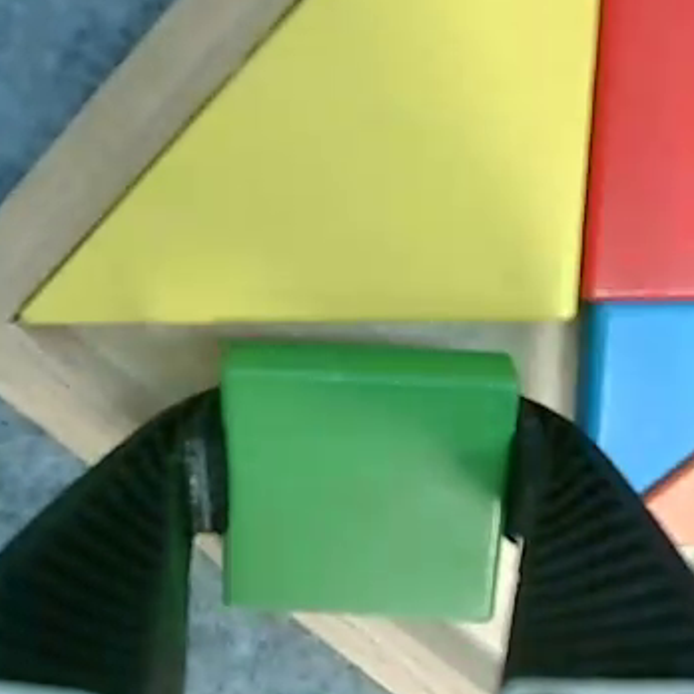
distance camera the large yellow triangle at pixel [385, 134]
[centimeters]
Depth: 10.3 cm.

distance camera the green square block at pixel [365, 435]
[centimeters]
Depth: 11.0 cm.

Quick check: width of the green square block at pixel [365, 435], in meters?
I'd say 0.034 m.

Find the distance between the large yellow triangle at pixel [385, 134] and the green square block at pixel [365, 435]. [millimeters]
About 37 mm, straight-line.

